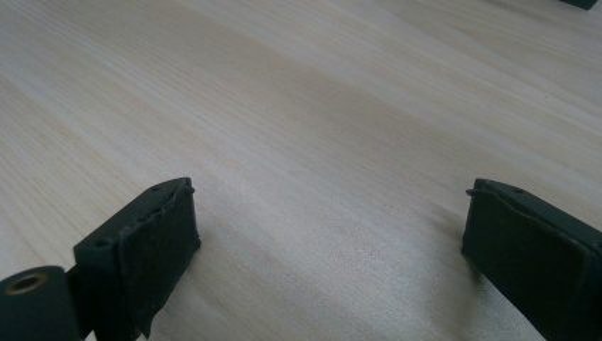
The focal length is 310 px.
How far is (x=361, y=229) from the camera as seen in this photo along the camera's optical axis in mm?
104

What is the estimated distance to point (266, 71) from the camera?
13.7 cm

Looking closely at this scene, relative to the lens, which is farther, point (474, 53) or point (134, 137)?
point (474, 53)

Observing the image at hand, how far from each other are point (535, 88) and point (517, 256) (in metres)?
0.101

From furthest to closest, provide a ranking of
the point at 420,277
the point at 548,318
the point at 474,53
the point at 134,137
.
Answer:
1. the point at 474,53
2. the point at 134,137
3. the point at 420,277
4. the point at 548,318

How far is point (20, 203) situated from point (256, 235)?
85mm

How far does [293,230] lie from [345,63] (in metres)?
0.081

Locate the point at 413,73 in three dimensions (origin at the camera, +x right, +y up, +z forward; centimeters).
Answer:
(5.0, 4.3, 13.7)

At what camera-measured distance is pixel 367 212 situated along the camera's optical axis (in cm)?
10.7

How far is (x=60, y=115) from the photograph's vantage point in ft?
0.414

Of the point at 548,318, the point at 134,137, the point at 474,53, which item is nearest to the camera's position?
the point at 548,318

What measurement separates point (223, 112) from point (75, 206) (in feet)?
0.206

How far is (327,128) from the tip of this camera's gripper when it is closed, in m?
0.025

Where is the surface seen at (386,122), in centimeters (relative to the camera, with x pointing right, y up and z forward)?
(3.5, 1.9, 12.4)

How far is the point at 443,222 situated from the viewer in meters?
0.105

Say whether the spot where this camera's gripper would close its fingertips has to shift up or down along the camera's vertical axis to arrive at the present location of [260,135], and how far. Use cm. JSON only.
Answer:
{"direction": "up", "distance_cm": 2.0}

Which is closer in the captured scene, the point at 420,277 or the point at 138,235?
the point at 138,235

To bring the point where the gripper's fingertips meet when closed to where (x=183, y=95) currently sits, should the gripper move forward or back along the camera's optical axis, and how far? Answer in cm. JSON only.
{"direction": "forward", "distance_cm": 1.9}

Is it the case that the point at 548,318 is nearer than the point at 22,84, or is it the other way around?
the point at 548,318

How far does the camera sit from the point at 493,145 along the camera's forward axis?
119 mm

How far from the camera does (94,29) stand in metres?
0.151

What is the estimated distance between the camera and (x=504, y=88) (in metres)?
0.133

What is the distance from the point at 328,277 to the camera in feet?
0.317

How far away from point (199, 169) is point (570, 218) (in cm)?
10.6

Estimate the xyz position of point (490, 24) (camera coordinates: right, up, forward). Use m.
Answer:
(0.094, 0.072, 0.152)

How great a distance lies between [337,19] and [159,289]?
14.2 cm

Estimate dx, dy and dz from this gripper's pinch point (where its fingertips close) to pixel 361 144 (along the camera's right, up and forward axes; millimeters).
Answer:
(15, 17, 7)
